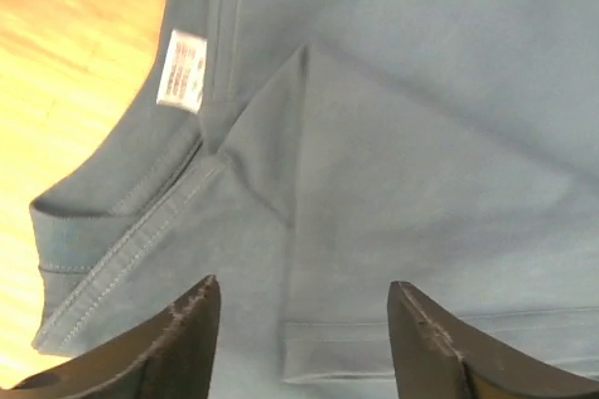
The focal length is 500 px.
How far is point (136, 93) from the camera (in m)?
0.20
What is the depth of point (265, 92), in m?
0.20
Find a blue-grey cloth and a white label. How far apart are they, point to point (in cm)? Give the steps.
Blue-grey cloth: at (467, 113), depth ≈ 20.3 cm
White label: at (184, 66), depth ≈ 19.4 cm
Difference across the image ≈ 11.5 cm
Depth difference = 20.3 - 19.4 = 0.9 cm
Distance = √(difference across the image² + depth difference²) = √(11.5² + 0.9²) = 11.5 cm
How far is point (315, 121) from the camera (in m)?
0.20
